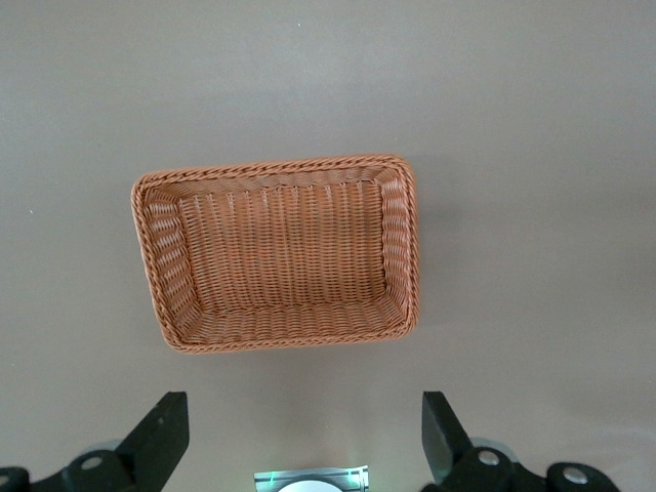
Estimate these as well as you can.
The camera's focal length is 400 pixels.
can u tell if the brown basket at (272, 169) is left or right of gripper Left.
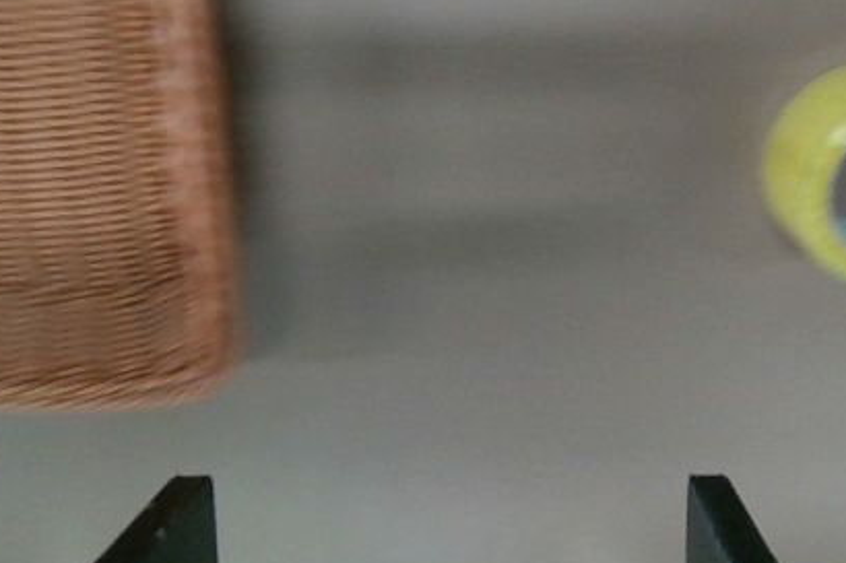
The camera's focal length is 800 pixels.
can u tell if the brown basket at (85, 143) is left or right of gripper Left.
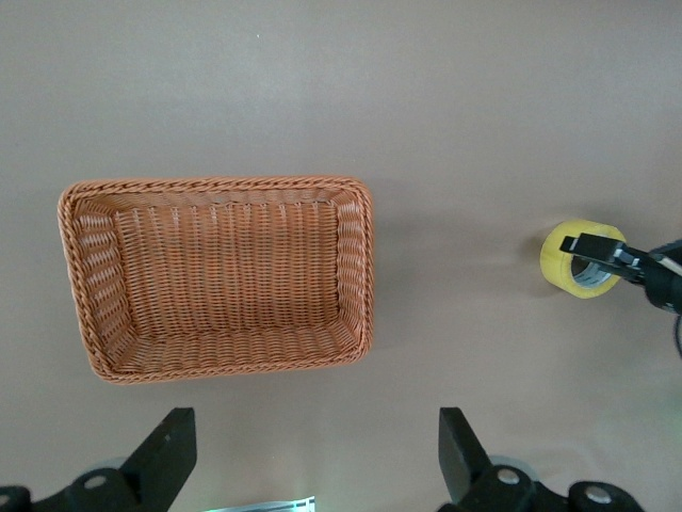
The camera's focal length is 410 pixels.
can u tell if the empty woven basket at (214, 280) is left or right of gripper Left.
